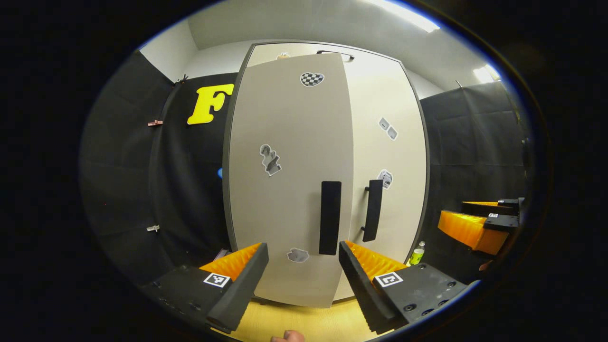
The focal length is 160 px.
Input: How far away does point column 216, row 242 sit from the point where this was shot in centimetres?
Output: 74.4
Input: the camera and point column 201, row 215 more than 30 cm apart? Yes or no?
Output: Yes
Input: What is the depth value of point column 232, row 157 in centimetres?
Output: 29.5
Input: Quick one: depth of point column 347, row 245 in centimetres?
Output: 13.2
